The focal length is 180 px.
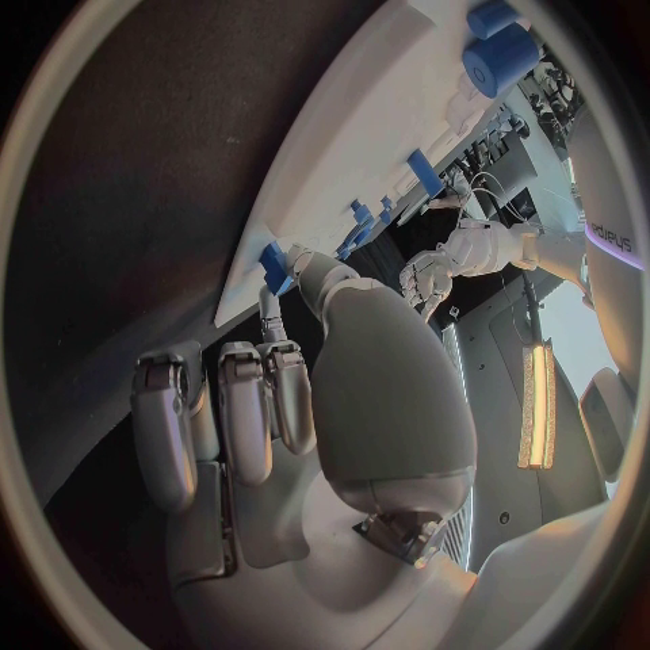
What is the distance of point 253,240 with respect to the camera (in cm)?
10.2

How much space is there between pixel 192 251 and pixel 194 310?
0.06 meters

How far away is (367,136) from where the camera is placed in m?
0.07

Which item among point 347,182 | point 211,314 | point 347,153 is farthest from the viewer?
point 211,314

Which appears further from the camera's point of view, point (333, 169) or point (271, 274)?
point (271, 274)

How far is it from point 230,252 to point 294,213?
4.9cm

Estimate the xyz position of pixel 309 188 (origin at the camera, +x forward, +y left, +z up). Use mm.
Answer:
(74, 5, 50)

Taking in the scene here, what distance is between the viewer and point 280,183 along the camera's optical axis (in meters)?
0.07

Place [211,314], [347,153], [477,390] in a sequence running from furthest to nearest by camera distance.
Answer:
[477,390] → [211,314] → [347,153]

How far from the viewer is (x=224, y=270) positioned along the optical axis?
4.44 inches

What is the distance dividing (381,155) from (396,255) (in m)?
2.49

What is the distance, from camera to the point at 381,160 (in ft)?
0.33

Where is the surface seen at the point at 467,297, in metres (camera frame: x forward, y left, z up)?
(2.239, -2.259, 0.336)

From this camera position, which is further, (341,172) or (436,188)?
(436,188)

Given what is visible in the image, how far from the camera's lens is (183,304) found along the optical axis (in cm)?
10.0

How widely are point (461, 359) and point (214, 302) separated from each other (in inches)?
103.67

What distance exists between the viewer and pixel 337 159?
2.73 inches

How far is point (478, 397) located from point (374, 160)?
213.1 cm

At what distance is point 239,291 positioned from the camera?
146mm

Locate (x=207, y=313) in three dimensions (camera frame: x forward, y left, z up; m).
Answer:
(0.140, 0.097, 0.008)

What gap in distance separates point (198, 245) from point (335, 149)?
0.241ft

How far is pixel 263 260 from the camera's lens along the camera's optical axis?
128 millimetres

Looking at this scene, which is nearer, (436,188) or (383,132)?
(383,132)
